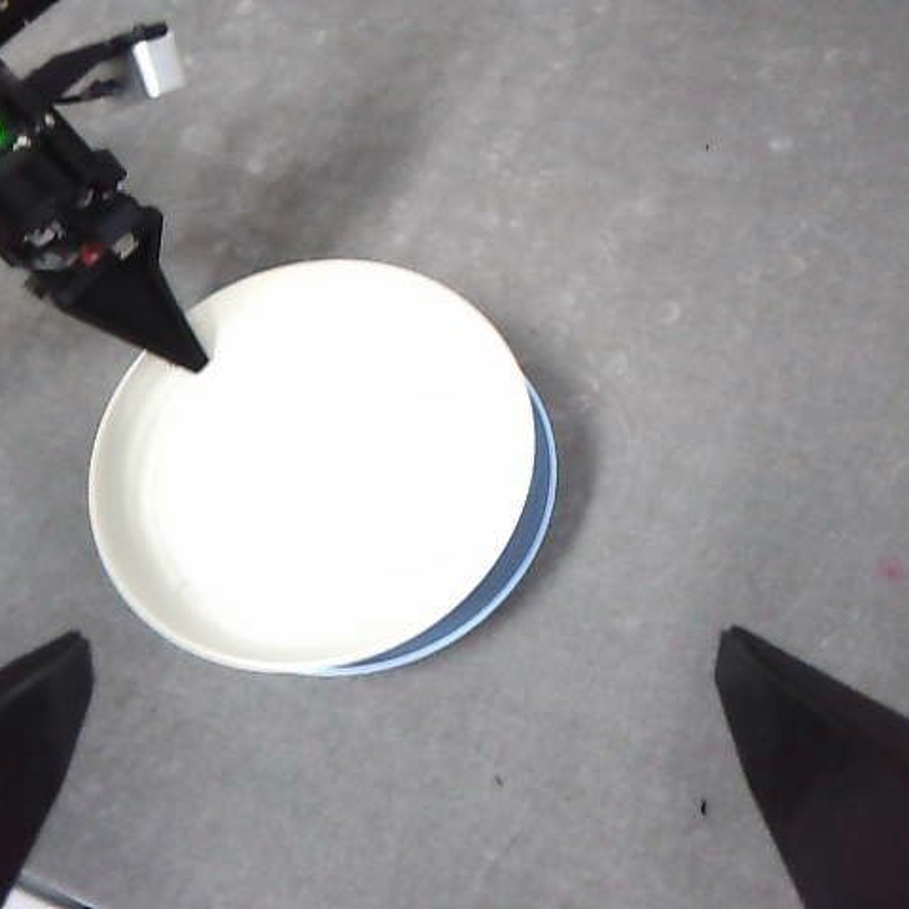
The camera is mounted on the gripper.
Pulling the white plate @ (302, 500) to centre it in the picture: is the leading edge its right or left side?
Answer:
Right
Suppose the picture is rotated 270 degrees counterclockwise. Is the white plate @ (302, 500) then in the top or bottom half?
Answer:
Top
